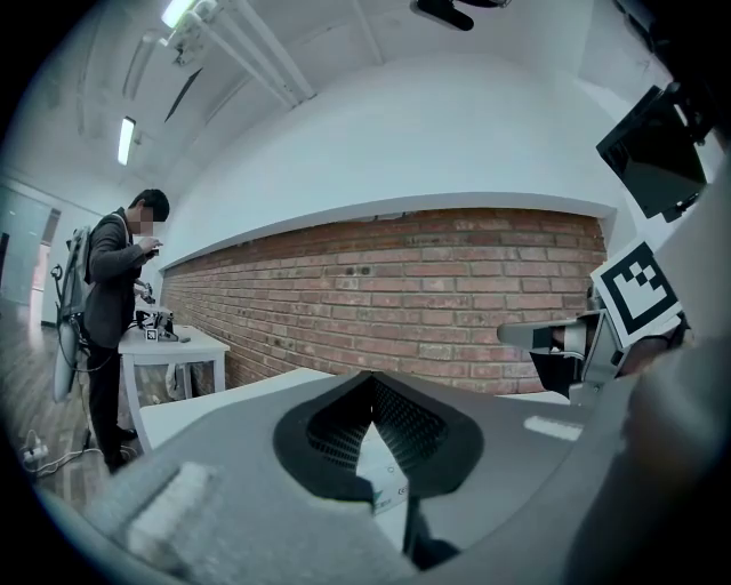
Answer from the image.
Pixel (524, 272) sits 19 inches from the camera.
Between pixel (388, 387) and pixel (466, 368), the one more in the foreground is pixel (388, 387).
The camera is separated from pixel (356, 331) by 25 inches.
